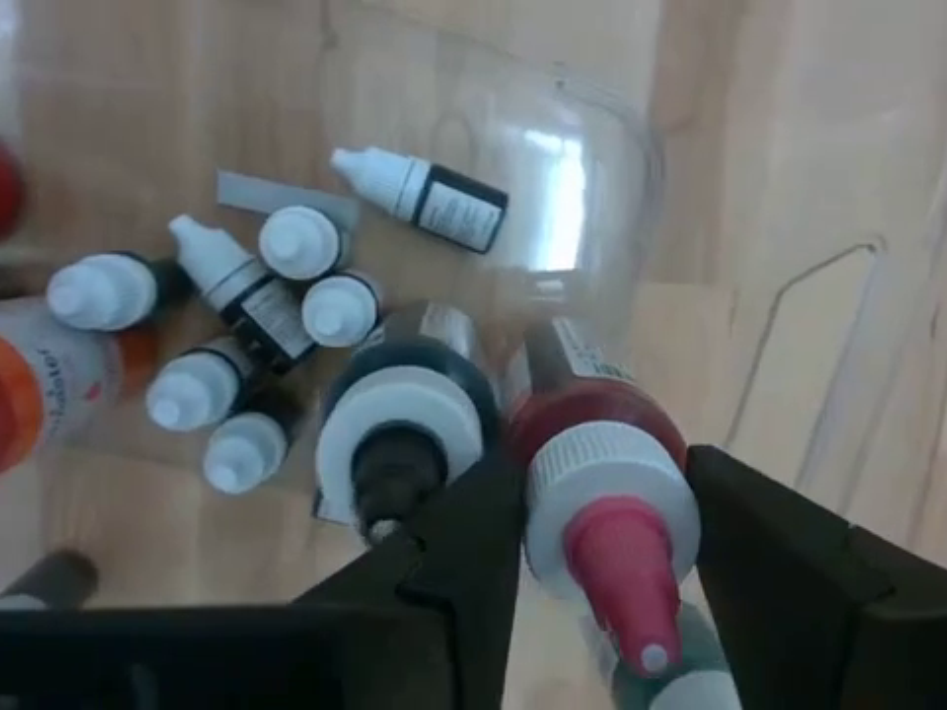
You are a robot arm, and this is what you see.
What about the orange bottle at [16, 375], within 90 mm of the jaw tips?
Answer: No
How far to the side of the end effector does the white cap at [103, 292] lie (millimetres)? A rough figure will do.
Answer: left 109
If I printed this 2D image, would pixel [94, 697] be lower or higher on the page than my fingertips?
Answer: Lower
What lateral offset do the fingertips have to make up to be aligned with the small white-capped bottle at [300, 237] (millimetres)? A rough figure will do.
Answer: left 67
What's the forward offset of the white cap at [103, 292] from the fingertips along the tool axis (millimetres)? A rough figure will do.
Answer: 42
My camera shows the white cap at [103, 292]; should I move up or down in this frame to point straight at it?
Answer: up
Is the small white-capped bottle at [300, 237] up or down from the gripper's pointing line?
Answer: up
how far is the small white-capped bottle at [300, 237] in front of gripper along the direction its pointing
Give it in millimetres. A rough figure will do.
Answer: 54
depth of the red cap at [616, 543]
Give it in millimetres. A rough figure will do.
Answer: 86
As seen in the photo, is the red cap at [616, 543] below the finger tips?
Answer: Yes
